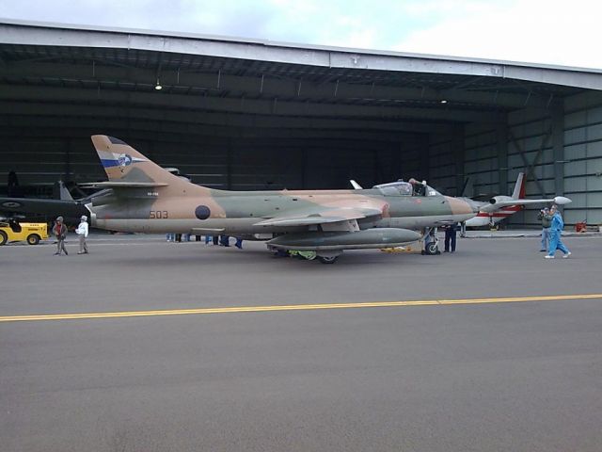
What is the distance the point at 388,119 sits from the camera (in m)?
41.5

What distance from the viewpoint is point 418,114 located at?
38625 mm

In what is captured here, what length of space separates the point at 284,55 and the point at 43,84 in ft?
57.3

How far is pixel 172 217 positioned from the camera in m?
14.5

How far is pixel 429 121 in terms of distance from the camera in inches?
1667

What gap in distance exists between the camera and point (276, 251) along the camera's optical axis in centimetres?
1731

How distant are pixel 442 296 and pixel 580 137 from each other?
103 ft

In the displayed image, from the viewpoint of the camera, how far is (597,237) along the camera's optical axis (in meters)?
27.0

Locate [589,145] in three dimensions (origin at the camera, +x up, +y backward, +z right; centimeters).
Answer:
(558, -3325, 1999)

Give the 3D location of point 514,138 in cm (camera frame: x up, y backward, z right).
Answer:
(714, -3938, 1757)

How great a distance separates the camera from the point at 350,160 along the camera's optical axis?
55812 mm

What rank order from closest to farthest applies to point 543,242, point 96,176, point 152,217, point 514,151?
point 152,217
point 543,242
point 514,151
point 96,176

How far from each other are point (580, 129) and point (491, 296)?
3097cm

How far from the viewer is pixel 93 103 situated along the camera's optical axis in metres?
36.4

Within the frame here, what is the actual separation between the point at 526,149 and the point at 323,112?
16.6 meters

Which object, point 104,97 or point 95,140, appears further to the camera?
point 104,97

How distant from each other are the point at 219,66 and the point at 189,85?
2768 mm

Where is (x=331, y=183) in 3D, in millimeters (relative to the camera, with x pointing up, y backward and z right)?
(4916, -55094, 3512)

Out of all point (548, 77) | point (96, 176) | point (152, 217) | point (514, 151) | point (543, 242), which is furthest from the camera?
point (96, 176)

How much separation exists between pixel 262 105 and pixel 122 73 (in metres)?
11.2

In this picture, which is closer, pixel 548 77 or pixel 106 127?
pixel 548 77

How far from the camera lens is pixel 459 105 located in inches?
1483

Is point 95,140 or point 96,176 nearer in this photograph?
point 95,140
